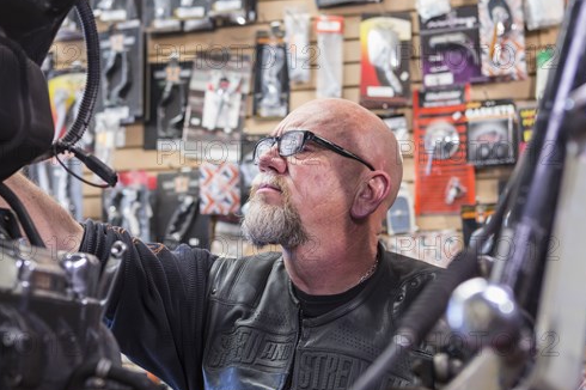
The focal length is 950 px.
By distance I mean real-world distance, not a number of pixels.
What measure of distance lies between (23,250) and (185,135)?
3.15 m

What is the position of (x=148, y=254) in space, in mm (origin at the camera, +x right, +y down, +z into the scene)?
(-317, 130, 2076)

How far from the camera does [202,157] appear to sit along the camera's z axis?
414cm

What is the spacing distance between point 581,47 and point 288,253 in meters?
1.34

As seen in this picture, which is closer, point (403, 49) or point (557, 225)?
point (557, 225)

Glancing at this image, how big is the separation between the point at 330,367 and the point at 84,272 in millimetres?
988

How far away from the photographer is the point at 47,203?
1774mm

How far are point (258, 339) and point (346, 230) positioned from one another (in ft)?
1.22

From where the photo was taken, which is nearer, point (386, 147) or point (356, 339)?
point (356, 339)

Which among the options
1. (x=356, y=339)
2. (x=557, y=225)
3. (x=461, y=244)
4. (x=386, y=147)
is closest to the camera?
(x=557, y=225)

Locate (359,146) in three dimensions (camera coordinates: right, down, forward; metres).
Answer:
(0.16, -0.12, 2.33)

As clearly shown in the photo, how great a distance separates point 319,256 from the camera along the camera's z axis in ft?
6.99

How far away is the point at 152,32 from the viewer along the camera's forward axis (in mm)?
4328

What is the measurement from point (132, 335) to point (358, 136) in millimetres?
738

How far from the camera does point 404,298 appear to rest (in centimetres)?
205

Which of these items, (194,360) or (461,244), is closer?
(194,360)

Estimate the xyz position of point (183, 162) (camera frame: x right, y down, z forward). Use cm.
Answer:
(-49, -15, 419)

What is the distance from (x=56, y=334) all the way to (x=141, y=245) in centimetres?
109

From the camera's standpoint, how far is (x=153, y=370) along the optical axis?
83.6 inches

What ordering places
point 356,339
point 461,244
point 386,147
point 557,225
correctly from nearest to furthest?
point 557,225 < point 356,339 < point 386,147 < point 461,244

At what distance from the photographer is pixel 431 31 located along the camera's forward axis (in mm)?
3963

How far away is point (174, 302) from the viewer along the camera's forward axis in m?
2.09

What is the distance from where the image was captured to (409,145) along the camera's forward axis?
3.92 metres
